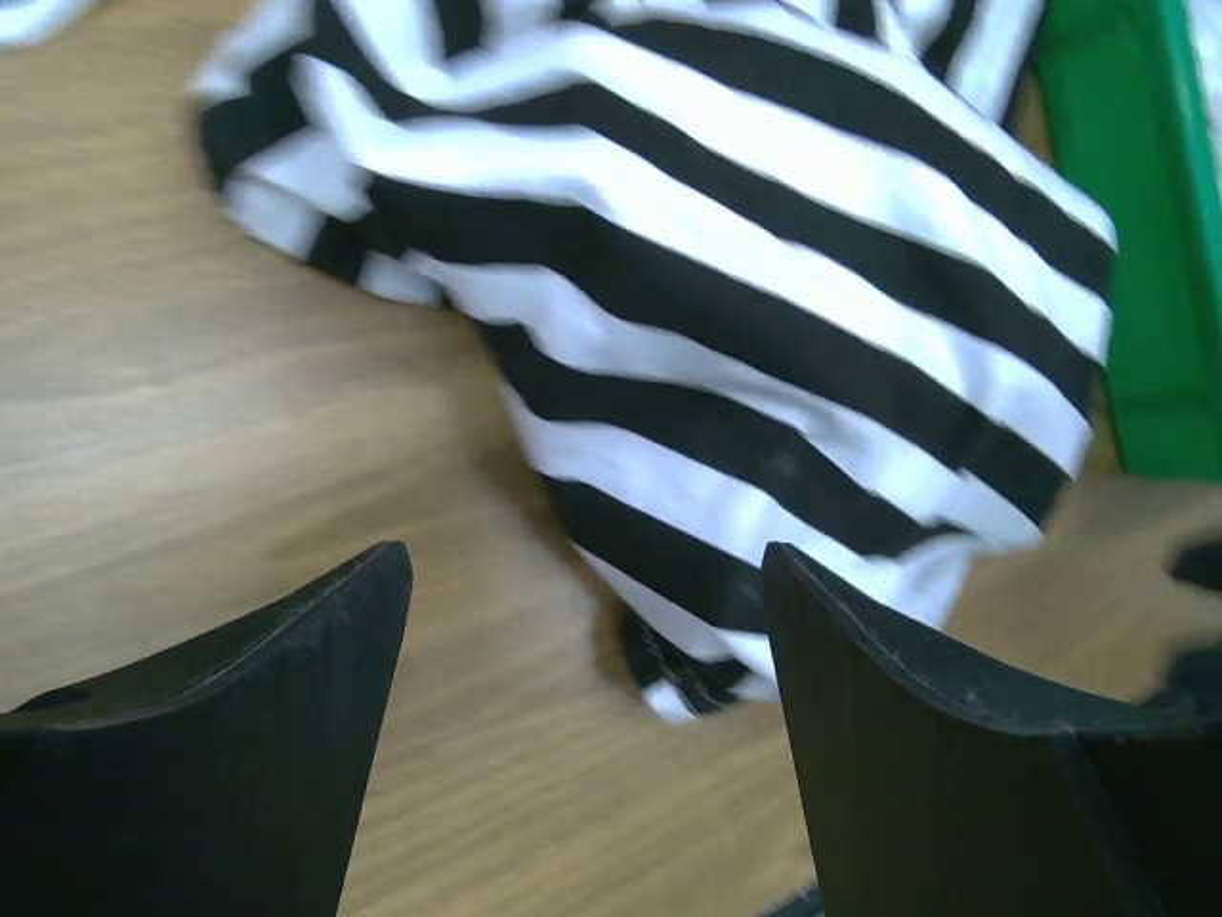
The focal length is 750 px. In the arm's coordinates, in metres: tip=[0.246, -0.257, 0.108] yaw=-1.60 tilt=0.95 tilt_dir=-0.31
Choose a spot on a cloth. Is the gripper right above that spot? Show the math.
Cloth: at (783, 300)
Where the gripper would land: (490, 532)
Error right in the image ≈ 0.056 m
Error up in the image ≈ 0.060 m
Image right, in the arm's axes = (cos(yaw), sin(yaw)) = (cos(-1.60), sin(-1.60)) = (-0.029, -1.000)
Image up, in the arm's axes = (-sin(yaw), cos(yaw)) = (1.000, -0.029)
Move = error right × image right + error up × image up = 0.056 × (-0.029, -1.000) + 0.060 × (1.000, -0.029) = (0.058, -0.058) m
Target = tip + move = (0.246, -0.257) + (0.058, -0.058) = (0.304, -0.315) m
Length of the move = √(0.058² + (-0.058)²) = 0.082 m
Lined up (within 0.02 m)? 0.082 ≥ 0.02, so no
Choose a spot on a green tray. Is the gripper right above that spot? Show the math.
Green tray: at (1114, 58)
Where the gripper would land: (490, 532)
Error right in the image ≈ 0.223 m
Error up in the image ≈ 0.174 m
Image right, in the arm's axes = (cos(yaw), sin(yaw)) = (cos(-1.60), sin(-1.60)) = (-0.029, -1.000)
Image up, in the arm's axes = (-sin(yaw), cos(yaw)) = (1.000, -0.029)
Move = error right × image right + error up × image up = 0.223 × (-0.029, -1.000) + 0.174 × (1.000, -0.029) = (0.168, -0.228) m
Target = tip + move = (0.246, -0.257) + (0.168, -0.228) = (0.414, -0.485) m
Length of the move = √(0.168² + (-0.228)²) = 0.283 m
Lined up (within 0.02 m)? 0.283 ≥ 0.02, so no
